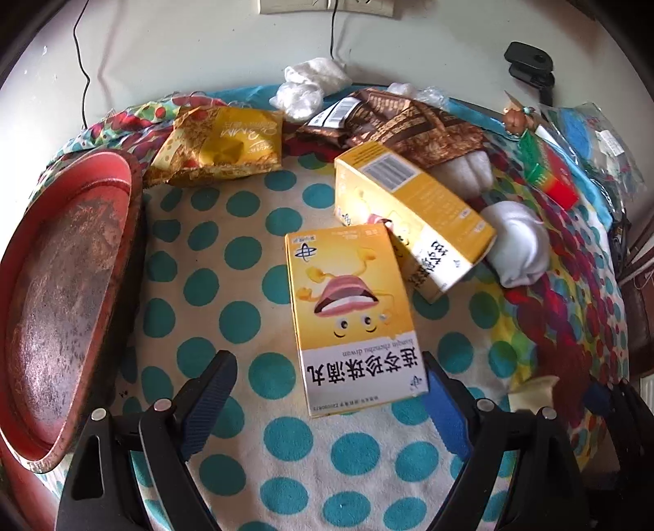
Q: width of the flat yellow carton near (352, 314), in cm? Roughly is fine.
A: 5 cm
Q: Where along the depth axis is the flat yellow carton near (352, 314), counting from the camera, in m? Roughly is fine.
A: 0.10 m
